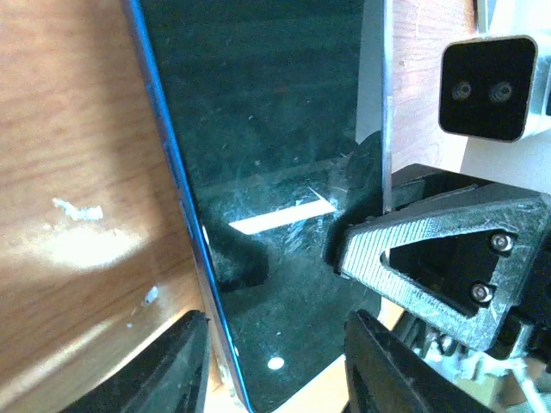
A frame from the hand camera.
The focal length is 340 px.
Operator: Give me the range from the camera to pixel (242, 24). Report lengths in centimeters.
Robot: 7.3 cm
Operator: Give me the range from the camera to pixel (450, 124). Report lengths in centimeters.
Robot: 16.3 cm
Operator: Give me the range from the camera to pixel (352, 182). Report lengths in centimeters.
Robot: 11.2 cm
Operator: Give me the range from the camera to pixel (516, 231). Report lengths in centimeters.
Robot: 12.1 cm
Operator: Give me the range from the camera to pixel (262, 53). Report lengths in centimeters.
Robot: 7.8 cm
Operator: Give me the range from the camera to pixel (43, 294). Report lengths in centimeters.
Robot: 7.2 cm
